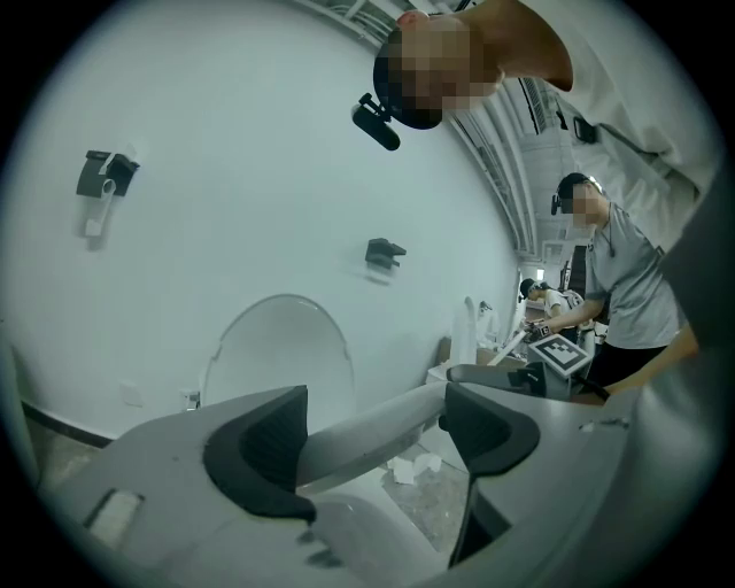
1. How far away does pixel x=477, y=153 sit from the point where this was shot in millimetres?
The distance from the camera to pixel x=477, y=153 is 1296 mm.
2. Pixel x=435, y=229 or pixel x=505, y=229: which one is farther away from the camera?
Of pixel x=435, y=229 and pixel x=505, y=229, the one farther from the camera is pixel x=505, y=229.
3. Find the depth of pixel x=224, y=242. In millimetres, please.
The range from the camera to pixel x=224, y=242 is 438 mm.
4. Depth of pixel x=254, y=238 from the viewer in millimetres?
The photo places pixel x=254, y=238 at a depth of 494 mm.
5. Is pixel x=432, y=186 in front of pixel x=291, y=248, as seen from the camera? True or false?
False.
